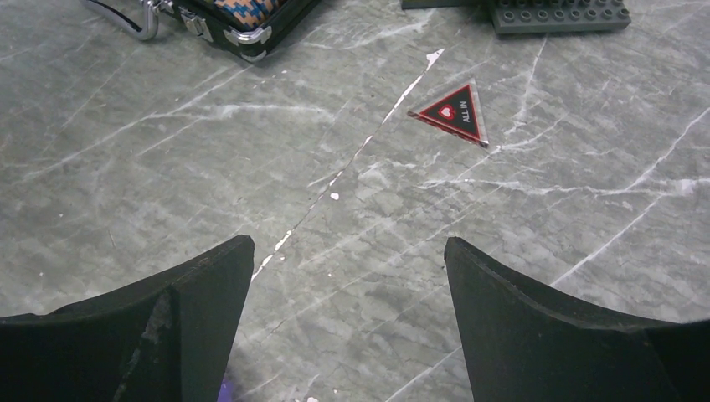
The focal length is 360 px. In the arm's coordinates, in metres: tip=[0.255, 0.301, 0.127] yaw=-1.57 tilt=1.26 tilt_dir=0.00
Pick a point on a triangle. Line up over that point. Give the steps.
Triangle: at (452, 113)
Going straight down, the gripper lands at: (355, 288)
Offset right in the image ~ 0.081 m
Offset up in the image ~ 0.144 m
Image right, in the arm's axes = (cos(yaw), sin(yaw)) = (cos(-1.57), sin(-1.57)) = (0.001, -1.000)
Image up, in the arm's axes = (-sin(yaw), cos(yaw)) = (1.000, 0.001)
Move = offset right * image right + offset up * image up = 0.081 * (0.001, -1.000) + 0.144 * (1.000, 0.001) = (0.144, -0.081) m
Goal = tip + move = (0.255, 0.301) + (0.144, -0.081) = (0.399, 0.220) m
Distance to move = sqrt(0.144**2 + (-0.081)**2) = 0.165 m
Lined up before the move (within 0.02 m)? 0.165 >= 0.02, so no
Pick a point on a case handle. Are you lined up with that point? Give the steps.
Case handle: at (144, 33)
Going straight down, the gripper lands at: (355, 288)
Offset right in the image ~ -0.191 m
Offset up in the image ~ 0.220 m
Image right, in the arm's axes = (cos(yaw), sin(yaw)) = (cos(-1.57), sin(-1.57)) = (0.001, -1.000)
Image up, in the arm's axes = (-sin(yaw), cos(yaw)) = (1.000, 0.001)
Move = offset right * image right + offset up * image up = -0.191 * (0.001, -1.000) + 0.220 * (1.000, 0.001) = (0.220, 0.191) m
Goal = tip + move = (0.255, 0.301) + (0.220, 0.191) = (0.475, 0.492) m
Distance to move = sqrt(0.220**2 + 0.191**2) = 0.291 m
Lined up (within 0.02 m)? 0.291 >= 0.02, so no
